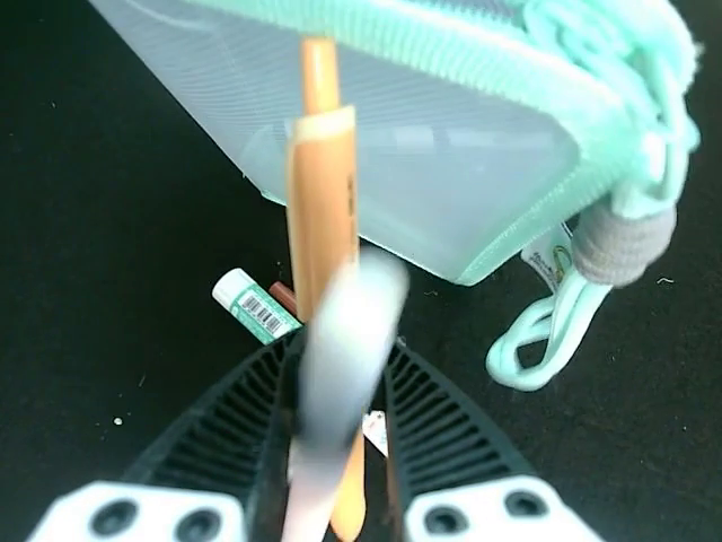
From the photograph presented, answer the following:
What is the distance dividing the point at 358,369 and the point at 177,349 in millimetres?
203

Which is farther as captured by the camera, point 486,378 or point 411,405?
point 486,378

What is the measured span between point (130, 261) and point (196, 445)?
240mm

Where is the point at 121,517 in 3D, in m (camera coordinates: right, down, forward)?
(-0.034, 0.036, 0.074)

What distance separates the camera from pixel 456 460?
0.289 ft

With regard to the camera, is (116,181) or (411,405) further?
(116,181)

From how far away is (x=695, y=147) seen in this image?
330 mm

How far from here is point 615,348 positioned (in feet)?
0.93

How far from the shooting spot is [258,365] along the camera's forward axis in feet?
0.37

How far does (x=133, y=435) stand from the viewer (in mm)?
268

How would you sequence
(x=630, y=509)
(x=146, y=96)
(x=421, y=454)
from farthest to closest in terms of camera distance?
(x=146, y=96) → (x=630, y=509) → (x=421, y=454)

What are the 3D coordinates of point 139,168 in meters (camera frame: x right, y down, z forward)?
(-0.139, -0.061, 0.326)

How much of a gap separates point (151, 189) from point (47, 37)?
0.15 meters

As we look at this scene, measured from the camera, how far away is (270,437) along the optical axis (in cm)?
9.5

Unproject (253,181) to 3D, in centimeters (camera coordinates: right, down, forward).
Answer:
(-6.2, -4.9, 30.0)

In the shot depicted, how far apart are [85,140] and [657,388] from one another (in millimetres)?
373

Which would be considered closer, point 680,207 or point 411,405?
point 411,405

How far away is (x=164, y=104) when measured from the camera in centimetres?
34.4

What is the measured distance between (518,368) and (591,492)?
6.9 centimetres

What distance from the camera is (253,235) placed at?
12.14 inches

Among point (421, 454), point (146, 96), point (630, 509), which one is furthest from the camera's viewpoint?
point (146, 96)

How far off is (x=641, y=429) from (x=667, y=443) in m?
0.01

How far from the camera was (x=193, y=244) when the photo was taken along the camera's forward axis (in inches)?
12.06
